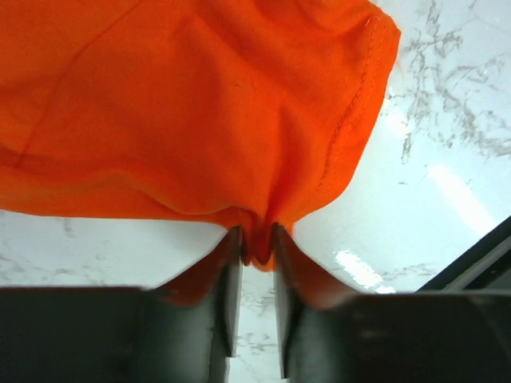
### Would the hand remain short of the orange cloth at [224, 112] following a 0.09 metres forward move along its axis?
no

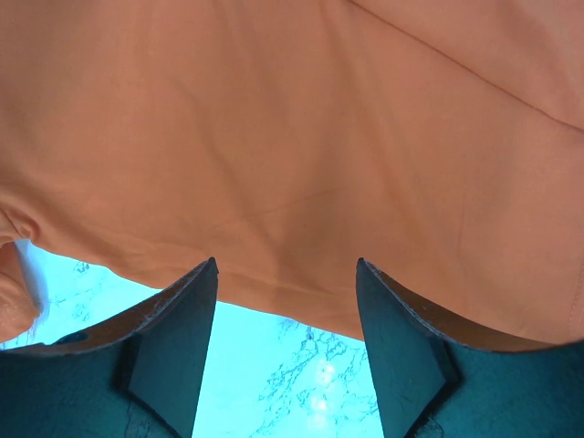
### Would the hand remain short of the orange cloth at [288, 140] following a 0.26 metres forward move along its axis?
no

